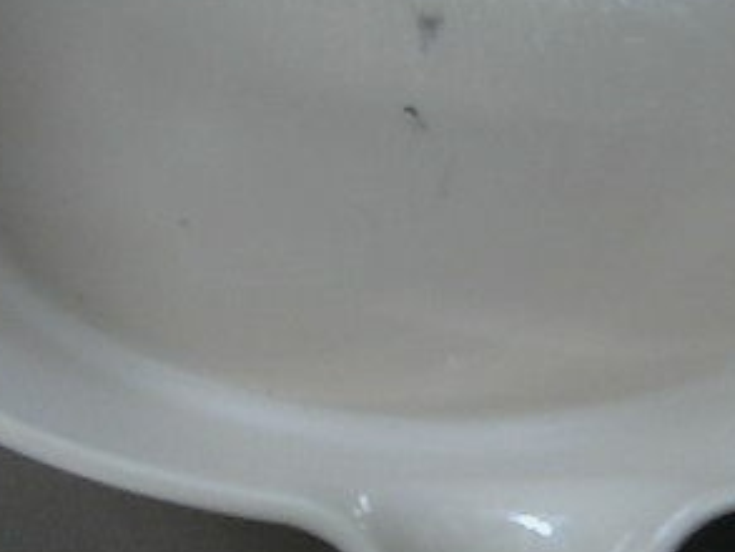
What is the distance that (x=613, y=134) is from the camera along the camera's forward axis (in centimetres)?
21.1

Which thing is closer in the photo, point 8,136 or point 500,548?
point 500,548

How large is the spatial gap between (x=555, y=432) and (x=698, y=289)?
0.128 ft

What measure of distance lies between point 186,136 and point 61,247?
0.029 metres

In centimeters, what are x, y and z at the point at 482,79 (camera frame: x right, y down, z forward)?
(2.1, -3.6, 21.1)

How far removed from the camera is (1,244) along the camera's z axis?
202 millimetres

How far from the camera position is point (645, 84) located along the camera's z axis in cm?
21.3

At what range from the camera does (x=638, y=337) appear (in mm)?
205

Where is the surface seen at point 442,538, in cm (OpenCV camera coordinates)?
(0.9, 3.2, 14.4)

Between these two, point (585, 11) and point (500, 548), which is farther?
point (585, 11)

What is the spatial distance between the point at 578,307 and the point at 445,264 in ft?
0.081

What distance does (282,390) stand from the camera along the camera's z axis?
0.200 metres

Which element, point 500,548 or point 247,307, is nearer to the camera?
point 500,548

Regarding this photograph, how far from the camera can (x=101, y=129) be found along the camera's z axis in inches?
8.13

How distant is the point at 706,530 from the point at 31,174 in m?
0.132

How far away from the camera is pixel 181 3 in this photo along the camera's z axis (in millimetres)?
211

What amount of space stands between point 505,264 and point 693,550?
60 millimetres

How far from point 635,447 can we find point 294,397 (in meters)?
0.058

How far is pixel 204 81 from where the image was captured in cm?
20.9

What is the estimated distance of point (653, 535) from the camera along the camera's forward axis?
14.6cm

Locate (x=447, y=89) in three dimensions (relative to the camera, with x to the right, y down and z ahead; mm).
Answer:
(15, -34, 211)
